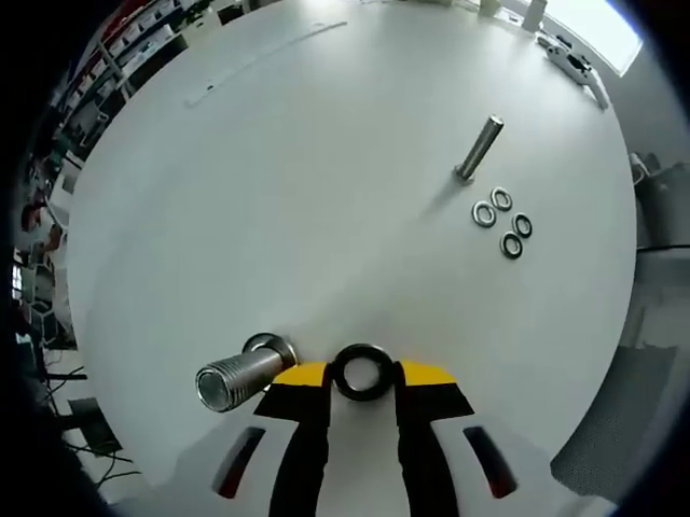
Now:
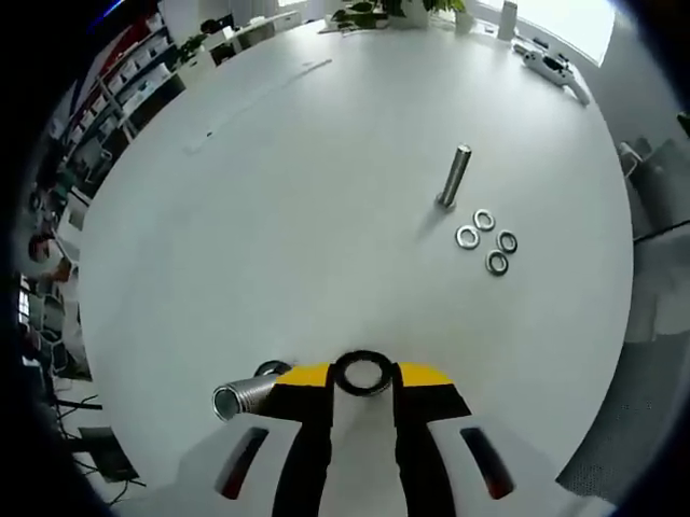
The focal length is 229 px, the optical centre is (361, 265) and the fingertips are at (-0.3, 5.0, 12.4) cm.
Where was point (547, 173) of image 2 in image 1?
[564, 164]
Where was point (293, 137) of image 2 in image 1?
[301, 94]
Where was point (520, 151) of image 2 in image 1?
[539, 137]
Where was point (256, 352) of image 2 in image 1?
[246, 327]
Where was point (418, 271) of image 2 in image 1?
[430, 246]
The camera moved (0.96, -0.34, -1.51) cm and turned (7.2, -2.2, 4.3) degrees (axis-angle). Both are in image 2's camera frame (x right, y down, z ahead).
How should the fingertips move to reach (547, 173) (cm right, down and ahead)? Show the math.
In image 1: (564, 164)
Lens distortion: too large to triangulate
Estimated depth ≈ 17.1 cm
Right of the camera ≈ 20.1 cm
Down from the camera ≈ -9.9 cm
From the fingertips = (right, down, depth) − fingertips = (20.1, -9.9, 17.1) − (-0.3, 5.0, 12.4) = (20.4, -14.9, 4.7) cm
If I closed now, would that point be between the fingertips? no
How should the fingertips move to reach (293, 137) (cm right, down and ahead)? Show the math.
In image 1: (301, 94)
Lens distortion: too large to triangulate
Estimated depth ≈ 21.1 cm
Right of the camera ≈ -7.3 cm
Down from the camera ≈ -13.8 cm
From the fingertips = (right, down, depth) − fingertips = (-7.3, -13.8, 21.1) − (-0.3, 5.0, 12.4) = (-7.0, -18.8, 8.7) cm
If I closed now, would that point be between the fingertips? no
